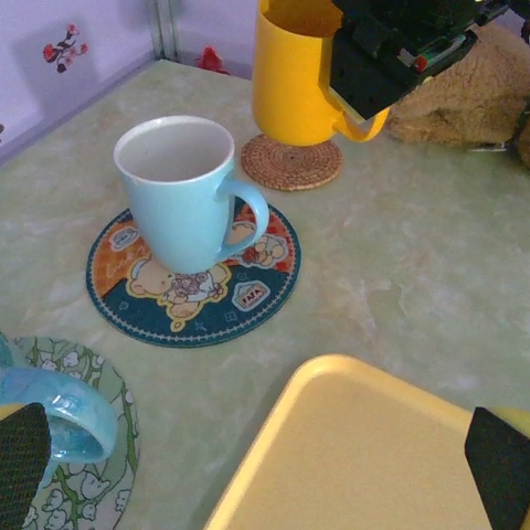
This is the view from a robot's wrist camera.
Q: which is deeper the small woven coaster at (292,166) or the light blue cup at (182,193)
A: The small woven coaster.
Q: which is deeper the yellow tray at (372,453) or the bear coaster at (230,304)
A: The bear coaster.
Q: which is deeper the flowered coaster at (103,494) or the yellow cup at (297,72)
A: The yellow cup.
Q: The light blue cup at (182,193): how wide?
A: 0.080 m.
